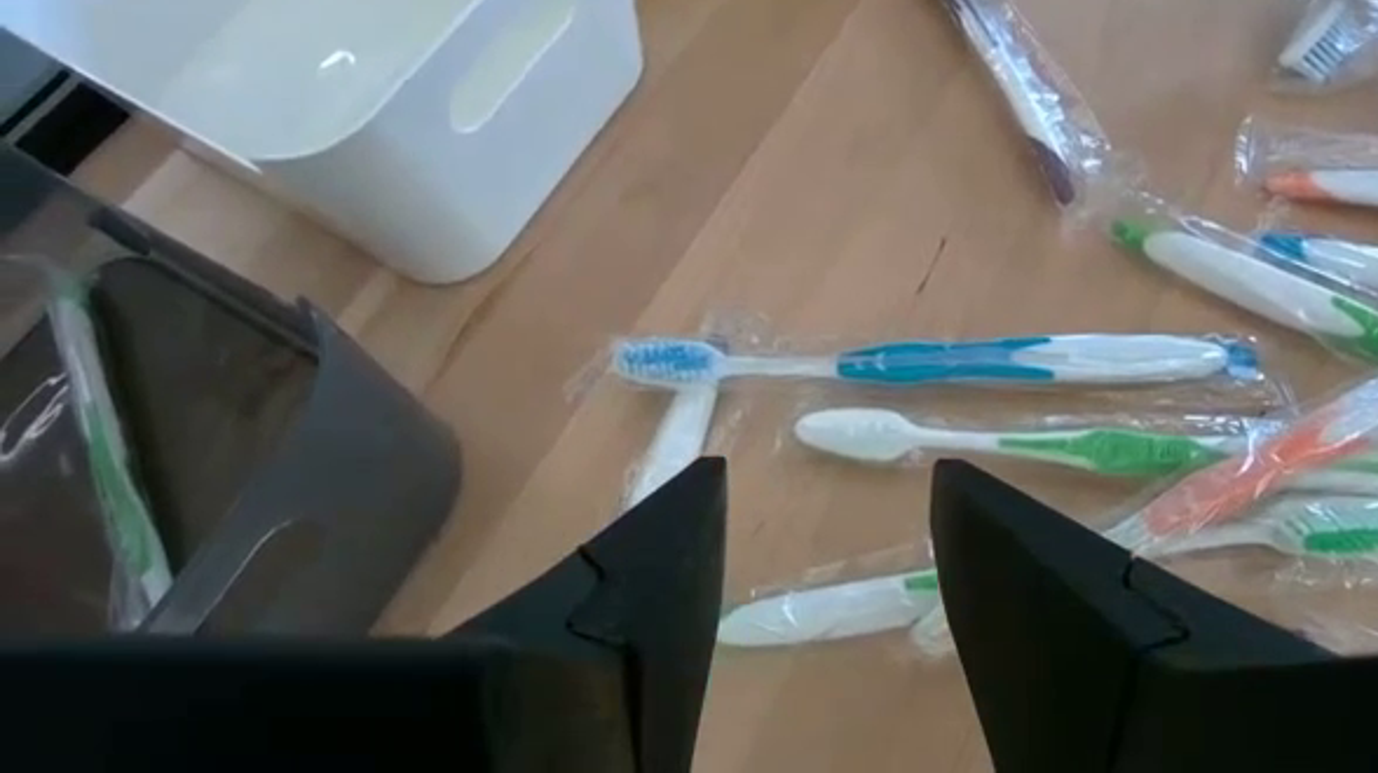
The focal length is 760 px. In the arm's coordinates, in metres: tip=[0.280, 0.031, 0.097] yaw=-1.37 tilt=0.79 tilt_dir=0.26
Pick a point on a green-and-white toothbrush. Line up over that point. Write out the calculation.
Green-and-white toothbrush: pixel (868, 434)
Where the gripper would land: (822, 593)
Error right in the picture ≈ 0.014 m
Error up in the picture ≈ 0.040 m
Picture right, in the arm's axes = (cos(yaw), sin(yaw)) = (cos(-1.37), sin(-1.37)) = (0.199, -0.980)
Picture up, in the arm's axes = (-sin(yaw), cos(yaw)) = (0.980, 0.199)
Move = error right × picture right + error up × picture up = 0.014 × (0.199, -0.980) + 0.040 × (0.980, 0.199) = (0.042, -0.006) m
Target = tip + move = (0.280, 0.031) + (0.042, -0.006) = (0.322, 0.025) m
Length of the move = √(0.042² + (-0.006)²) = 0.042 m
Lined up to begin with (within 0.02 m)? 0.042 ≥ 0.02, so no
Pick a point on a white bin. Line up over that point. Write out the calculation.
White bin: pixel (451, 113)
Where the gripper would land: (822, 593)
Error right in the picture ≈ -0.098 m
Error up in the picture ≈ 0.122 m
Picture right, in the arm's axes = (cos(yaw), sin(yaw)) = (cos(-1.37), sin(-1.37)) = (0.199, -0.980)
Picture up, in the arm's axes = (-sin(yaw), cos(yaw)) = (0.980, 0.199)
Move = error right × picture right + error up × picture up = -0.098 × (0.199, -0.980) + 0.122 × (0.980, 0.199) = (0.100, 0.120) m
Target = tip + move = (0.280, 0.031) + (0.100, 0.120) = (0.380, 0.151) m
Length of the move = √(0.100² + 0.120²) = 0.156 m
Lined up to begin with (within 0.02 m)? 0.156 ≥ 0.02, so no
